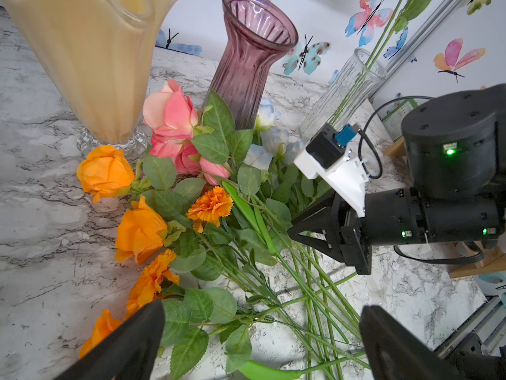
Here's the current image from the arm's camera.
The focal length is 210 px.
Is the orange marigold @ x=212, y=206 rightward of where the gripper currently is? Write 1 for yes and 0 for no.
0
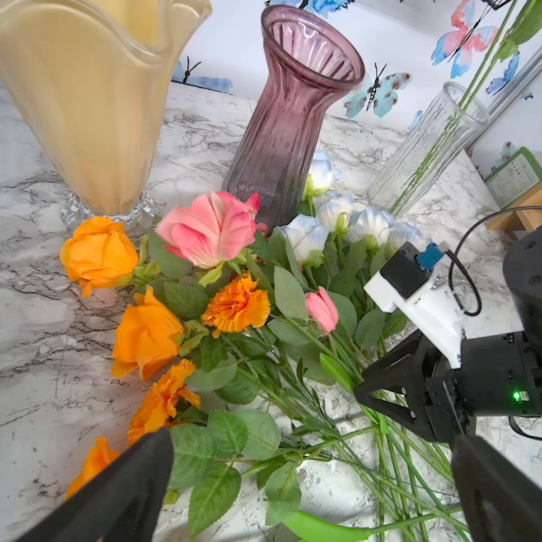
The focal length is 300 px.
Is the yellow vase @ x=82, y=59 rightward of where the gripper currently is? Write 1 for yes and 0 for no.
0
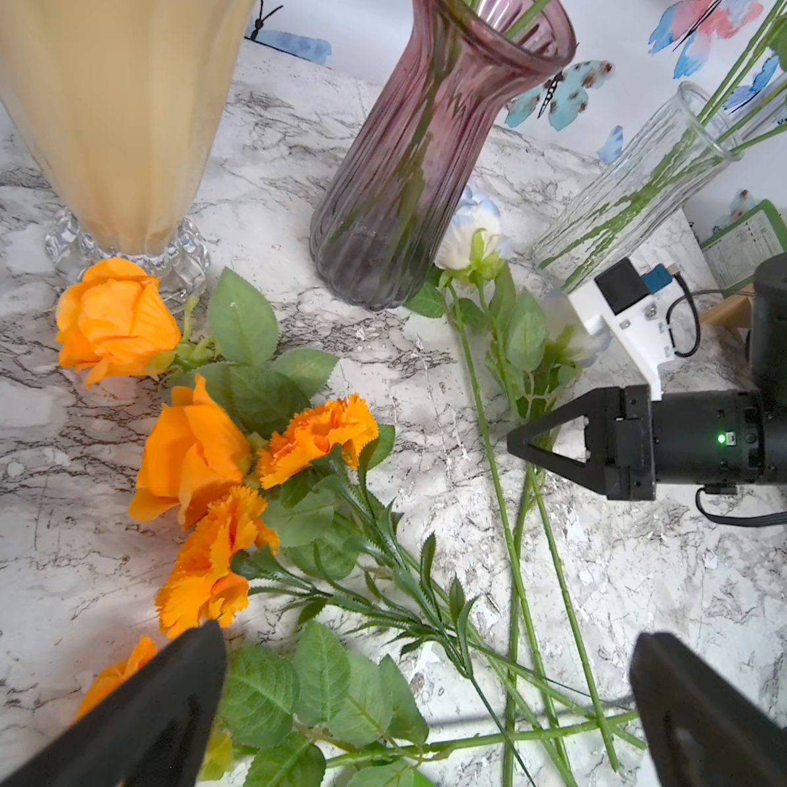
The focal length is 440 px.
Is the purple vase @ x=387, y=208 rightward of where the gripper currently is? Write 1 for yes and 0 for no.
0
